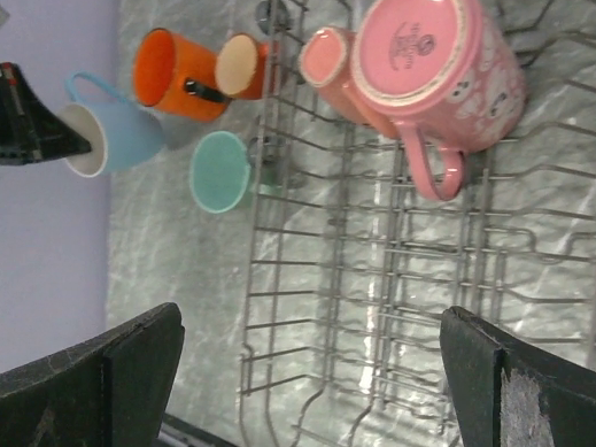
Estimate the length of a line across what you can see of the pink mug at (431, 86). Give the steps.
Real size ~ 8.7 cm
Edges: (386, 114), (505, 42)
Size in pixels = sqrt((505 - 386)**2 + (114 - 42)**2) = 139 px
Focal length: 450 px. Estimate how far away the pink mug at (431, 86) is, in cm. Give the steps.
Distance from the camera = focal length * real size / size in pixels = 450 * 8.7 / 139 = 28.2 cm
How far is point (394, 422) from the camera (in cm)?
41.1
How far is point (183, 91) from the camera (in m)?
0.495
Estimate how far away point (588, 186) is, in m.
0.320
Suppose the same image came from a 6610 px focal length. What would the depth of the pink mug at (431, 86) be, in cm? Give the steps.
Distance from the camera = focal length * real size / size in pixels = 6610 * 8.7 / 139 = 413.7 cm
